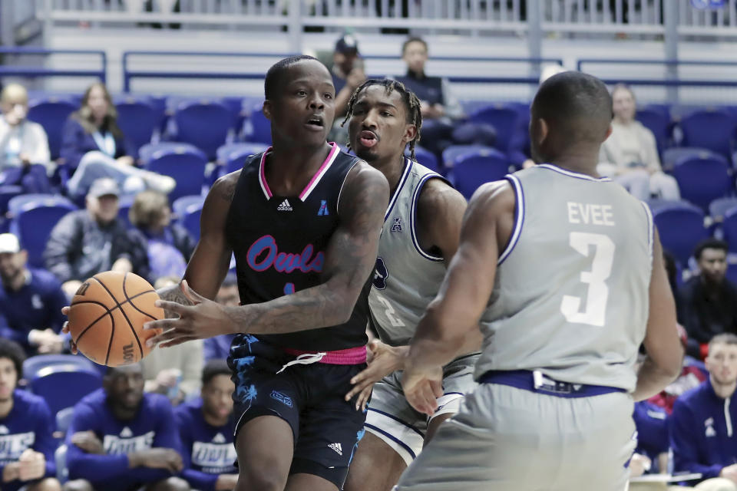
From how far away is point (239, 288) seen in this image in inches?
298

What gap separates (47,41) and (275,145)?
18.7 metres

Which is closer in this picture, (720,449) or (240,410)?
(240,410)

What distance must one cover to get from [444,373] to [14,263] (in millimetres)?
7774

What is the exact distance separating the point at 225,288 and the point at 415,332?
378 inches

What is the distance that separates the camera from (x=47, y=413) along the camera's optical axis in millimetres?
13336

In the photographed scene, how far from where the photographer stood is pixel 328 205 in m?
7.30

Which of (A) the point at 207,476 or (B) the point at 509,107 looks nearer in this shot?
(A) the point at 207,476

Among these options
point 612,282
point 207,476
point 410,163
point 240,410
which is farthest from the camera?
point 207,476

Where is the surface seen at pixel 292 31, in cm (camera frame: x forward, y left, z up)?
(2628, 100, 280)

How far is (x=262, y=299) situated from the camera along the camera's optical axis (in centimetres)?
733

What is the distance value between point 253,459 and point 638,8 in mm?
22540

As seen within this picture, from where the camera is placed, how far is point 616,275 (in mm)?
5855

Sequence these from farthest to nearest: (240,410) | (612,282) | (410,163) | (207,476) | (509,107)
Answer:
1. (509,107)
2. (207,476)
3. (410,163)
4. (240,410)
5. (612,282)

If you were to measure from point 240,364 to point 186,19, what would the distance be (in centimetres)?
1884

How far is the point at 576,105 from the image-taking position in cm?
602

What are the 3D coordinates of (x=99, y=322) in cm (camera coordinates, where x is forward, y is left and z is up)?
(697, 93, -27)

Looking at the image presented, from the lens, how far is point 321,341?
7.37 meters

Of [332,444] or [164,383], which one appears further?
[164,383]

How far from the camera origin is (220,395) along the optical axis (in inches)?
538

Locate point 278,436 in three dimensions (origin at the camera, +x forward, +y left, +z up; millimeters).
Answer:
(6809, 305, -645)

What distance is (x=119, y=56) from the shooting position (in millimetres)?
26078

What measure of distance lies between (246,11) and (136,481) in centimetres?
1463
